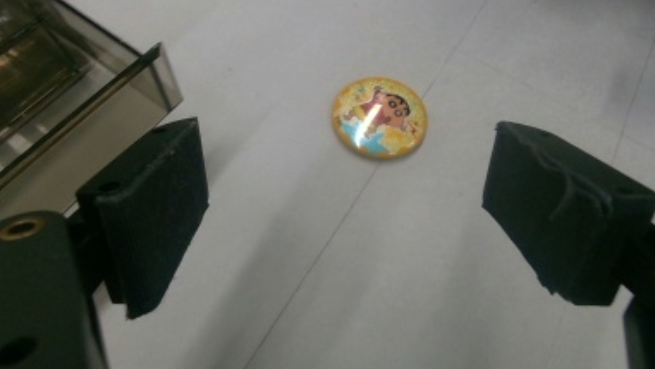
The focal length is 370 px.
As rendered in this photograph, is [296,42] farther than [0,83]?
Yes

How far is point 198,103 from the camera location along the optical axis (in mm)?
172

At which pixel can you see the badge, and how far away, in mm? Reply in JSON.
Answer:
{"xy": [379, 117], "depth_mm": 170}

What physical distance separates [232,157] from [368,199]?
0.203 feet

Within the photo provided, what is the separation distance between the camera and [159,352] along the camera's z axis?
0.426 ft

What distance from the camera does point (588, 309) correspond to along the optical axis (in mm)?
149

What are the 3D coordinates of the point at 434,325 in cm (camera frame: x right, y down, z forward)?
(4.0, 5.3, 14.1)

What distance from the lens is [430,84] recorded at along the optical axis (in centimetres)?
18.8

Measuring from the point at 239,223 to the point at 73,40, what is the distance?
0.324 feet

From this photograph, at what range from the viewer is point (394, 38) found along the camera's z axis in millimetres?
200

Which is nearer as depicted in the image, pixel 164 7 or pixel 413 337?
pixel 413 337

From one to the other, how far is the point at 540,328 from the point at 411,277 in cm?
5.2

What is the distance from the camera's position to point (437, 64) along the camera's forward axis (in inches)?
7.66

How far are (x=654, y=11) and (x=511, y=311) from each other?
0.216m

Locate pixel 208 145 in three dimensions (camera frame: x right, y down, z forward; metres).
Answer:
(-0.052, -0.018, 0.164)

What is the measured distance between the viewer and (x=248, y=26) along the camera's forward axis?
7.64 inches

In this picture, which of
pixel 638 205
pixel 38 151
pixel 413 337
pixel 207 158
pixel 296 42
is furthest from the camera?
pixel 296 42

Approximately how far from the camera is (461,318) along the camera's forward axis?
0.469ft
